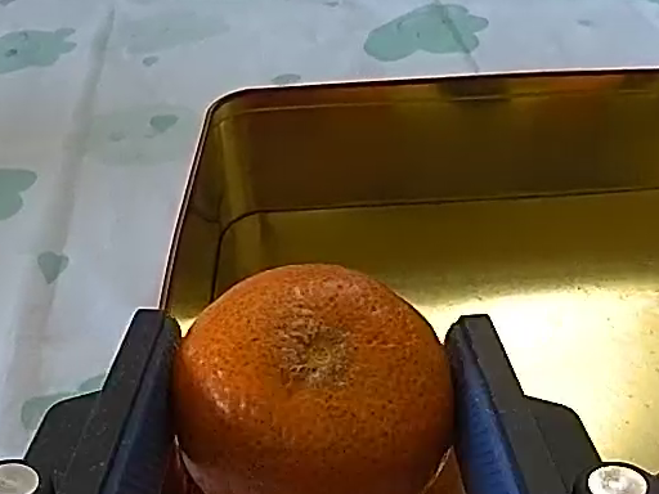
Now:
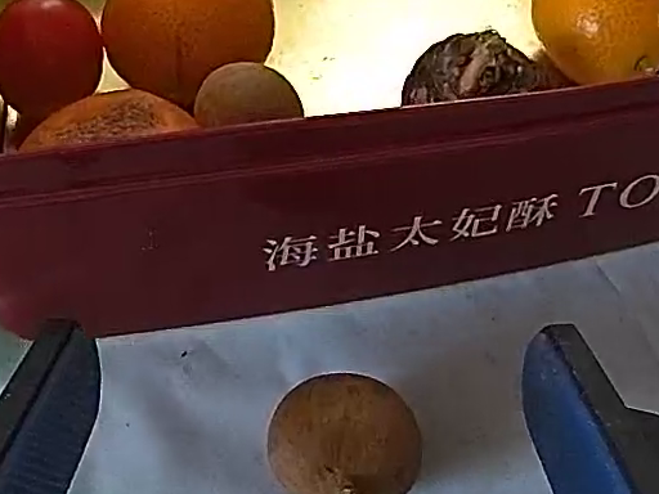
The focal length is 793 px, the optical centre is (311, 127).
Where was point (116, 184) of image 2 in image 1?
out of view
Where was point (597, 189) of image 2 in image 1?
out of view
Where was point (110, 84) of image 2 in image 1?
hidden
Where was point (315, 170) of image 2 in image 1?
out of view
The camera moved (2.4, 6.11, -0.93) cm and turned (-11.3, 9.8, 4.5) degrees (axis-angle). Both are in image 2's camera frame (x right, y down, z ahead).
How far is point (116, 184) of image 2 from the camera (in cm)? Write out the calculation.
Same point in image 1: out of view, so can't triangulate
Depth ~ 12.3 cm
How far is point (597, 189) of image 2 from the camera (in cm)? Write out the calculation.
Same point in image 1: out of view, so can't triangulate
Depth ~ 14.7 cm
